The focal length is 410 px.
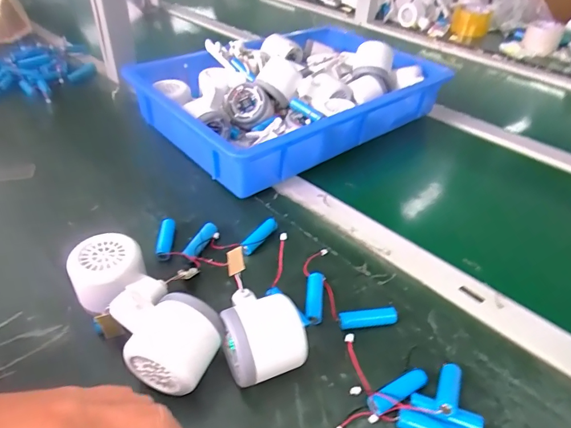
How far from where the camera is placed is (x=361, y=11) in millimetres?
1055

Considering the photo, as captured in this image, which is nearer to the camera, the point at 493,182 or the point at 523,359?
the point at 523,359

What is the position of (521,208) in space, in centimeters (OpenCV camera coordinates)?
(43.7, -1.1, 76.1)

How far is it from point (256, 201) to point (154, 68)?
0.886ft

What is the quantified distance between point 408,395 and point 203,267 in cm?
21.2

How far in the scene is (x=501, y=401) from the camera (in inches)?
12.72

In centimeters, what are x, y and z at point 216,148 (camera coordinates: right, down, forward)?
(-7.6, -7.3, 45.3)

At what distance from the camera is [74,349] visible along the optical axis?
343 millimetres

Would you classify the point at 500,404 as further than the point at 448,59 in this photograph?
No

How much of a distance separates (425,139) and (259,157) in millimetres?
387

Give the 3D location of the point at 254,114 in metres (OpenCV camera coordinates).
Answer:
(-0.042, -0.135, 0.554)

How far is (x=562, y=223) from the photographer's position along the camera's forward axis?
0.75 m

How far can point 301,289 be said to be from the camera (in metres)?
0.39

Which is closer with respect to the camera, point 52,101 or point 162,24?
point 52,101

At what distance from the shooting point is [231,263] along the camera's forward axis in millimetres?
379

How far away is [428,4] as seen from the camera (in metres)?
1.07

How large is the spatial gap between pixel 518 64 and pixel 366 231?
71.4 centimetres

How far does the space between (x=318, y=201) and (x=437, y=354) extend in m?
0.22

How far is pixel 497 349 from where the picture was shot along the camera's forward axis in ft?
1.17

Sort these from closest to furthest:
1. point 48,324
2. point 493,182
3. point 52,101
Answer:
point 48,324 → point 52,101 → point 493,182

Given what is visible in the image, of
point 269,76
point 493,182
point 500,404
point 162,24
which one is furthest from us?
point 162,24

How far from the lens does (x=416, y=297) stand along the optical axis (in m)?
0.40

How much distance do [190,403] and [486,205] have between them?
2.177 ft
